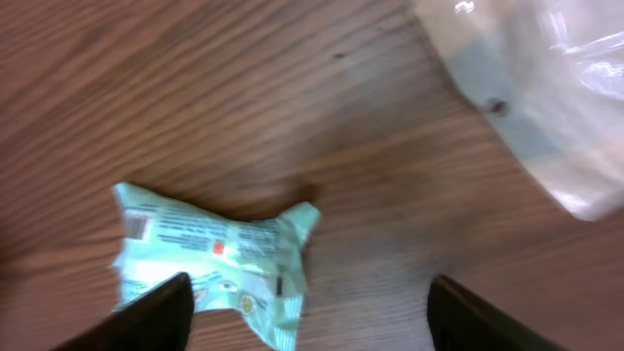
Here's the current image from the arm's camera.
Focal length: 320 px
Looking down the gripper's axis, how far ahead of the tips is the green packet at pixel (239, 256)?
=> I'd say 61mm.
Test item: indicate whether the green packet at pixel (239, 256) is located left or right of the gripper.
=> I'm going with left.
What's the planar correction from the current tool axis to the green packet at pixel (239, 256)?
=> Shift 37mm to the left and 37mm down.
